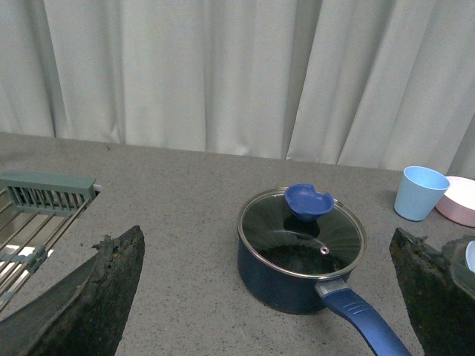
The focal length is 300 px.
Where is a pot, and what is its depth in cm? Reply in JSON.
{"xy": [295, 263], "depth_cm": 35.7}
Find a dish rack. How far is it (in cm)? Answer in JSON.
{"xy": [41, 203], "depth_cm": 62.3}
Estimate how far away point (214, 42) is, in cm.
59.9
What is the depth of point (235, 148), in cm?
72.8
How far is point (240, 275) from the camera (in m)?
0.41
